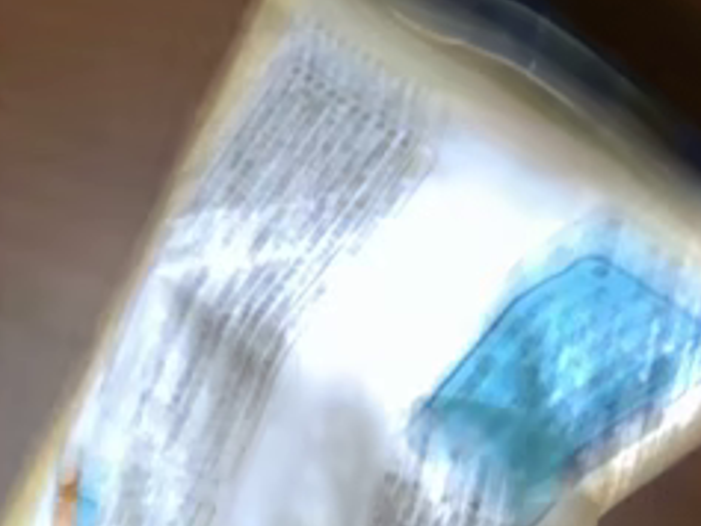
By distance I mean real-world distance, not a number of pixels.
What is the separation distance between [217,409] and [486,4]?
0.334ft

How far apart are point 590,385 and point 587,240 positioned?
28 mm

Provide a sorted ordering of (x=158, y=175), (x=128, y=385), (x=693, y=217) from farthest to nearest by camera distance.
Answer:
(x=158, y=175) → (x=128, y=385) → (x=693, y=217)

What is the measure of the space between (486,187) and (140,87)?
8.9cm

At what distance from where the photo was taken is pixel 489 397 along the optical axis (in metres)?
0.191

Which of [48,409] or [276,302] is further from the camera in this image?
[48,409]

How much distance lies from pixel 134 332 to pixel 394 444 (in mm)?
57

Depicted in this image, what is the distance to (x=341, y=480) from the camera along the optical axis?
0.197 meters

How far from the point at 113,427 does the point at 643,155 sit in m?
0.117

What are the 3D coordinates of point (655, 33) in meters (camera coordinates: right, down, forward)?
(0.061, -0.047, 0.210)

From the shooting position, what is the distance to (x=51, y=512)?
0.212 meters

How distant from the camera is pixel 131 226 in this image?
22.9cm

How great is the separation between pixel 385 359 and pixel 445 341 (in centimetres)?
1.2

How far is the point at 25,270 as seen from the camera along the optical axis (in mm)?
234

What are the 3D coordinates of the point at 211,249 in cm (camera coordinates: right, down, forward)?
(-2.7, -0.3, 18.4)

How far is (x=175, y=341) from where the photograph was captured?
7.56 inches

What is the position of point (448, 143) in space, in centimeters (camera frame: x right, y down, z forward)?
(1.6, -2.1, 17.7)

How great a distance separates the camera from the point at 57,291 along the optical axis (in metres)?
0.235

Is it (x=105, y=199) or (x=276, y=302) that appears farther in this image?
(x=105, y=199)

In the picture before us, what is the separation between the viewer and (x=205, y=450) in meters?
0.198

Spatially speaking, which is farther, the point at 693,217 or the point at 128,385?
the point at 128,385

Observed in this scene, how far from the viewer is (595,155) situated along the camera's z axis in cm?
17.5

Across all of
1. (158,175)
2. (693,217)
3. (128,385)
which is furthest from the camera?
(158,175)
